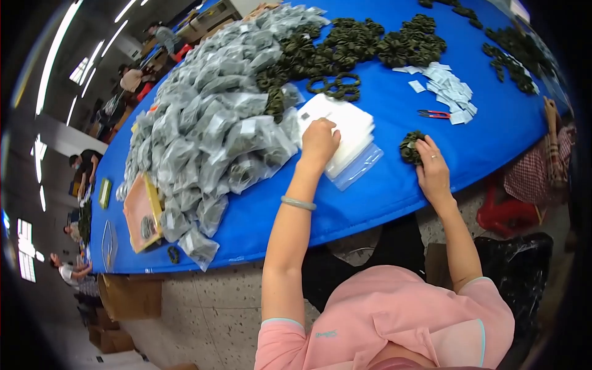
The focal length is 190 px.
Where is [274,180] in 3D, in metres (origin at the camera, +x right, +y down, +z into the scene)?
(-0.051, -0.017, 0.471)

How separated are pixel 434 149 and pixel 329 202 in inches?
10.55

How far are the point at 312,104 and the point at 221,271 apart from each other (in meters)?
1.425

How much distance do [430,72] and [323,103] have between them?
0.375 meters

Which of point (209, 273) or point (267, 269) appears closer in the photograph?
point (267, 269)

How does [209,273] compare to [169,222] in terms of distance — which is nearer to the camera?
[169,222]

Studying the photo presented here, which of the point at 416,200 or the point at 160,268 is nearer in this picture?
the point at 416,200

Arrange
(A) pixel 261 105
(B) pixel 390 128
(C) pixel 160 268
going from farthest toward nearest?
(C) pixel 160 268 → (A) pixel 261 105 → (B) pixel 390 128

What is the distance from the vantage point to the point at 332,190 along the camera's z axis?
42.2 centimetres

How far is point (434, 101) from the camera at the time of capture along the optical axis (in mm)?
384

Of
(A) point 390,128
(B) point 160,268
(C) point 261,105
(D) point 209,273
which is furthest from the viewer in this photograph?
(D) point 209,273

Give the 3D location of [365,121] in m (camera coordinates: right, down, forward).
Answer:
(0.179, -0.167, 0.433)

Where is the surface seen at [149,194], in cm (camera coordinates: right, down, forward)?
(-51.2, 2.3, 52.1)

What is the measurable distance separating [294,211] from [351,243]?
2.817ft

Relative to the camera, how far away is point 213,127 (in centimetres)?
40.8

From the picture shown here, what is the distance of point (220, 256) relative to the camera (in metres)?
0.482

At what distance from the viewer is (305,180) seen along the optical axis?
1.168ft

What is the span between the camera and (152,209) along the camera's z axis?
0.511 m

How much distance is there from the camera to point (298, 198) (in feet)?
1.157

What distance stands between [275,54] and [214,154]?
0.352m

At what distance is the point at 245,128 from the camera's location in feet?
1.349

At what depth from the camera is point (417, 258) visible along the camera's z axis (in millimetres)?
478

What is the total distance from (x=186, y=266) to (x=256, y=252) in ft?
0.996
